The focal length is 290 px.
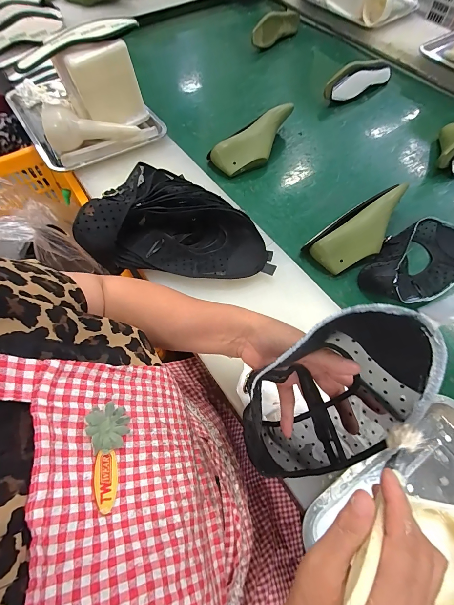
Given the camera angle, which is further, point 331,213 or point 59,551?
point 331,213

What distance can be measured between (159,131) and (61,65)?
0.228 metres

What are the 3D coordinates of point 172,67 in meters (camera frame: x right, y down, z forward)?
(-0.229, -0.991, 1.226)

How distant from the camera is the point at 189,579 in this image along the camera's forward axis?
21.3 centimetres

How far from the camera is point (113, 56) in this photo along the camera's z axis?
0.624 metres

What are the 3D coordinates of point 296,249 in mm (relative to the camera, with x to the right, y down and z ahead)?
(151, -116, 635)

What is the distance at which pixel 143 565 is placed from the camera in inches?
7.81

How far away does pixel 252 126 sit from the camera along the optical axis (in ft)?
2.420

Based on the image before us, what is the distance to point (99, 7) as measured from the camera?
1155 mm

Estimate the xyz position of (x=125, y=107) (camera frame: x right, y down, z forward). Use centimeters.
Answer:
(-26.1, -50.4, 74.9)

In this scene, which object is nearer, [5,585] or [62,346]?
[5,585]

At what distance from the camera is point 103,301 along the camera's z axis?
1.139 feet

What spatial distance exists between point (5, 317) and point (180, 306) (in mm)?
174

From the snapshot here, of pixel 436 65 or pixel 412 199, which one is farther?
pixel 436 65

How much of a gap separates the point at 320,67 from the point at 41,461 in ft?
4.908

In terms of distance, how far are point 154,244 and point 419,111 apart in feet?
3.047

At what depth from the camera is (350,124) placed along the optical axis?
892 mm

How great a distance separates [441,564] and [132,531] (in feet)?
0.739

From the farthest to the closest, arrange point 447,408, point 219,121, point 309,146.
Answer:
point 219,121 → point 309,146 → point 447,408

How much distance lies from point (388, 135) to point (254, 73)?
1.666 feet

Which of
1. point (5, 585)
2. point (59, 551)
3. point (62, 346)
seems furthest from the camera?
point (62, 346)

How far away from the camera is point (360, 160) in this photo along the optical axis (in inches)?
30.93

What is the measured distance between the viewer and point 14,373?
0.198 metres
